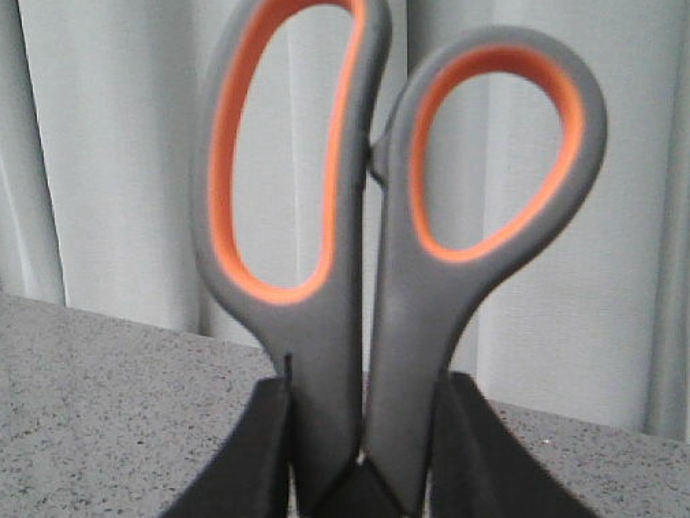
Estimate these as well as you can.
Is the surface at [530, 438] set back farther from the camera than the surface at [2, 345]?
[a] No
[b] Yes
a
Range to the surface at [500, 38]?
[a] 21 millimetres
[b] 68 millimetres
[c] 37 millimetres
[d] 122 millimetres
d
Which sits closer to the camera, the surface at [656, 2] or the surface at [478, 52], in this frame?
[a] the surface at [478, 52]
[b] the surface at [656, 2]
a
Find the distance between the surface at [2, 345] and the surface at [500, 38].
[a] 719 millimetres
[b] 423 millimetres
b
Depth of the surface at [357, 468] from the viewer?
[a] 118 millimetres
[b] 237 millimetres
a
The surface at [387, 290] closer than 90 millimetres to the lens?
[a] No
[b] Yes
a
